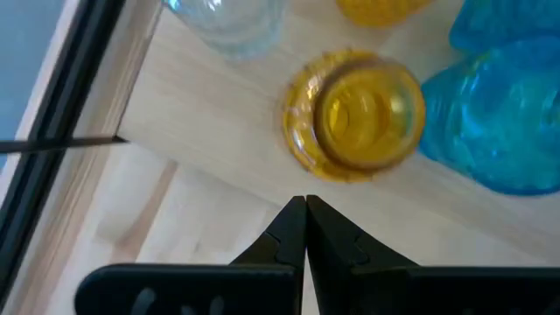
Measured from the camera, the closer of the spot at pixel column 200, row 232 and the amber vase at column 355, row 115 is the amber vase at column 355, row 115.
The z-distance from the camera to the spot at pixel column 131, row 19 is 233 millimetres.
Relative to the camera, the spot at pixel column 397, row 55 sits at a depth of 189 millimetres.
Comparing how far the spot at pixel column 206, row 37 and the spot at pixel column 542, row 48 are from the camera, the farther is the spot at pixel column 206, row 37.
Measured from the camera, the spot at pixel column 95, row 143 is 176 millimetres away.
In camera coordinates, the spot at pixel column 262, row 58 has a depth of 190 millimetres.
